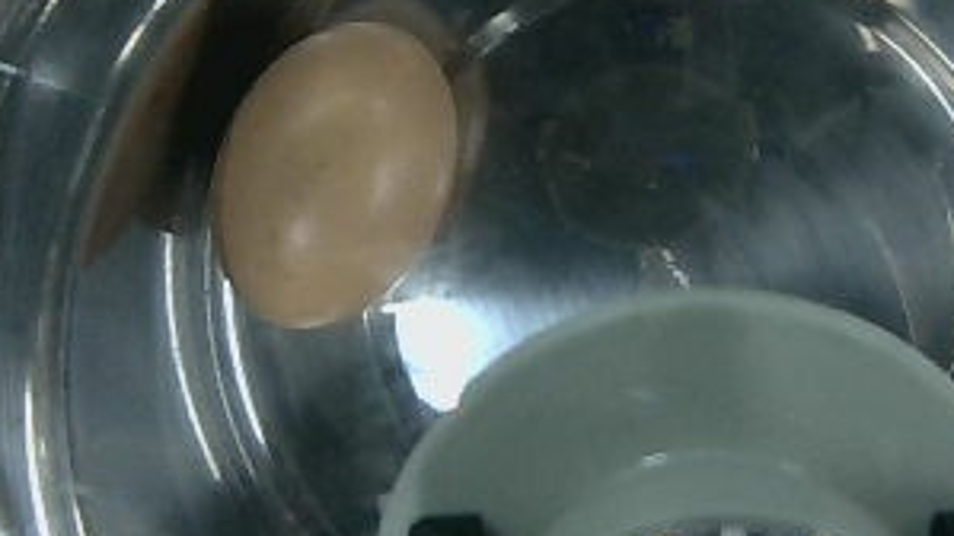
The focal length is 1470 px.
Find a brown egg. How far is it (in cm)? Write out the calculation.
Position in the image: (339, 154)
Edges: (278, 324), (389, 28)
Apparent size = sqrt((389 - 278)**2 + (324 - 28)**2) = 316 px
True size ~ 5.9 cm
Depth = focal length * true size / apparent size = 1470 * 5.9 / 316 = 27.4 cm
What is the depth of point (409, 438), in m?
0.296
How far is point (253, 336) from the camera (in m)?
0.273
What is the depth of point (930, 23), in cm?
27.7
